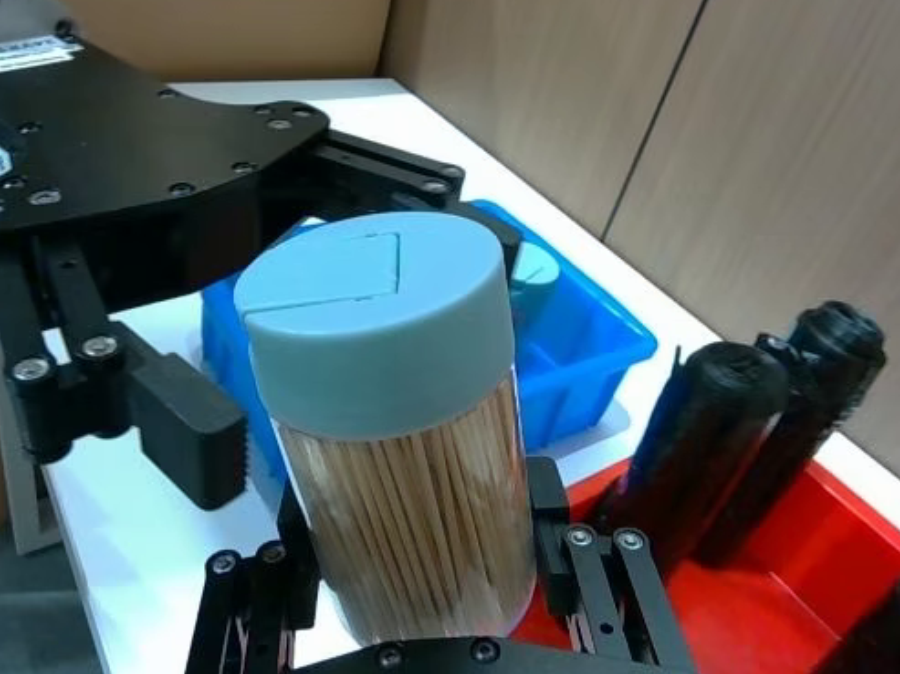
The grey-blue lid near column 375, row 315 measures 0.043 meters across.
